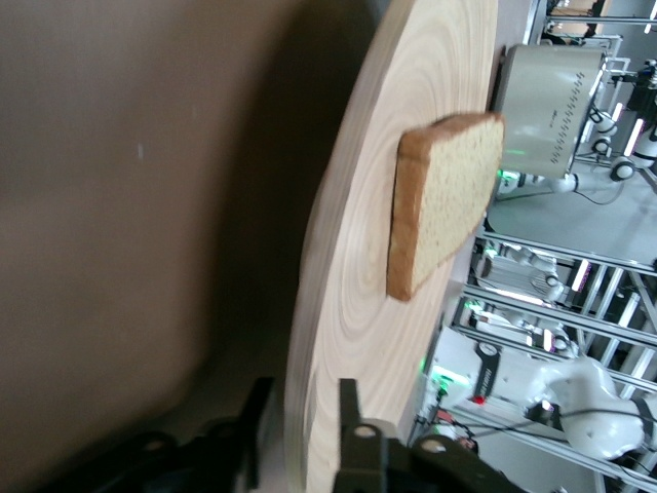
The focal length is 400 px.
How far left or right, up or down, and forward or back must the fingertips move to reach the ringed plate at pixel <349, 288>? Measure in cm. Format: JSON Count right and up and forward as positive.
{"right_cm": 2, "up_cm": 4, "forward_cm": 3}
